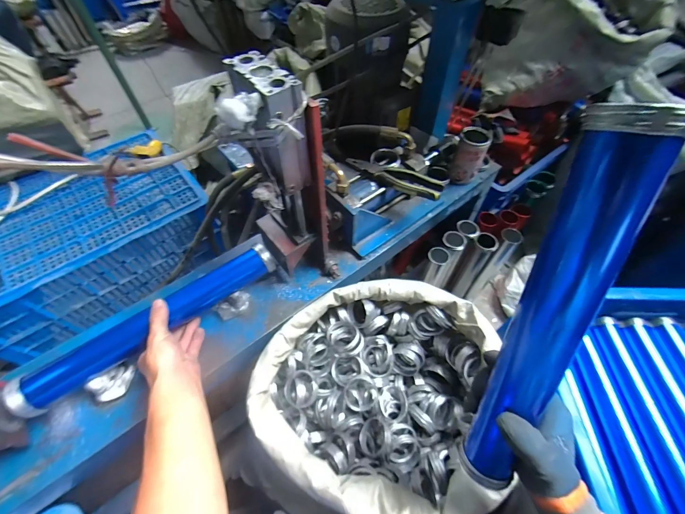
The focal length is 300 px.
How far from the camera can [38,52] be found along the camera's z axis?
1.784 metres

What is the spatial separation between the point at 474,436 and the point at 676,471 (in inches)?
16.32

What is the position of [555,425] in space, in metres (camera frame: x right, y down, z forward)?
(0.201, 0.158, 0.283)

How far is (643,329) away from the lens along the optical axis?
574 millimetres

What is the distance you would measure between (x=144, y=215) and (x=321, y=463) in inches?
29.78

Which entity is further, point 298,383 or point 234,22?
point 234,22

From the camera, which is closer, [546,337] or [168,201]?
[546,337]

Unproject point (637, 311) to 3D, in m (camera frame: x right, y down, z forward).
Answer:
(0.592, 0.109, 0.602)

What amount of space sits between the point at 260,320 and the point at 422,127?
22.25 inches

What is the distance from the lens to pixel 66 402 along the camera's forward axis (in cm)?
44.2

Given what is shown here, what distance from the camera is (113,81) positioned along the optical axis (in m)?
1.597

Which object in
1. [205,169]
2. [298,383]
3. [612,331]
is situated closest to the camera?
[298,383]

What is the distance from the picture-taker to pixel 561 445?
27.6cm

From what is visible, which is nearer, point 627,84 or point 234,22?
point 627,84

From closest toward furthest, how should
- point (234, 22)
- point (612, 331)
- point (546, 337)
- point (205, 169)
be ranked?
point (546, 337) < point (612, 331) < point (205, 169) < point (234, 22)

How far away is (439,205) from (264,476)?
1.978ft

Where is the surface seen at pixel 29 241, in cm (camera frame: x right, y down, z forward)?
(-79.2, -4.0, 76.0)

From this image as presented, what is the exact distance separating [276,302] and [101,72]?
186.3cm

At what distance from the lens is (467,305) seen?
20.15 inches

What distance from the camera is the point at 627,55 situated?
0.721 metres

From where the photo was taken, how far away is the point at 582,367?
0.551 meters

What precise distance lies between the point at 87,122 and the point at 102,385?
72.03 inches

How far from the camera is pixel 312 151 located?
0.370 metres
